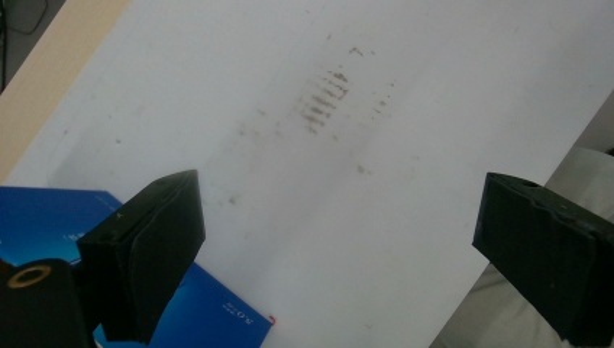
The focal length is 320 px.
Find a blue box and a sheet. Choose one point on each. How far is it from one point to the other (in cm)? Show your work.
Blue box: at (45, 218), depth ≈ 24.8 cm
Sheet: at (406, 109), depth ≈ 33.5 cm
Offset in the image plane ≈ 33.1 cm
Depth offset = 33.5 − 24.8 = 8.7 cm
Total distance = √(offset in the image plane² + depth offset²) = √(33.1² + 8.7²) = 34.2 cm
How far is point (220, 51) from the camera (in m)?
0.358
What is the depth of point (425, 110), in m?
0.333
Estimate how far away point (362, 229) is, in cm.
33.2
